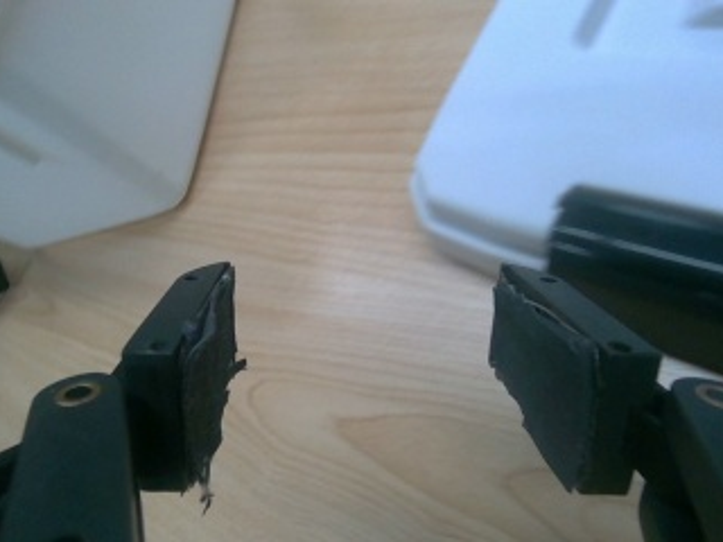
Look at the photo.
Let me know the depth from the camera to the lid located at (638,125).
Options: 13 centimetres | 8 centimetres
13 centimetres
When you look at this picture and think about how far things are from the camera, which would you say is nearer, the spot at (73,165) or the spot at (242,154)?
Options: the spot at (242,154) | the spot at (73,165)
the spot at (73,165)
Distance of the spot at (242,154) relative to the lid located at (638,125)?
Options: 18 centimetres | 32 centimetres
18 centimetres
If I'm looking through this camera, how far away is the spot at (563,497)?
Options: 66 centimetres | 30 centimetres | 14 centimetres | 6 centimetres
14 centimetres
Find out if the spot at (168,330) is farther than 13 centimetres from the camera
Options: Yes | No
No
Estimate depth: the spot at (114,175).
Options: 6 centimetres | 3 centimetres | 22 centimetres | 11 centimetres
22 centimetres
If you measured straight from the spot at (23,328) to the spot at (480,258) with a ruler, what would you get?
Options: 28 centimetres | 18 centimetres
28 centimetres
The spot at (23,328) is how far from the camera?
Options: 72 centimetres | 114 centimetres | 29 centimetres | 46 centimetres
29 centimetres
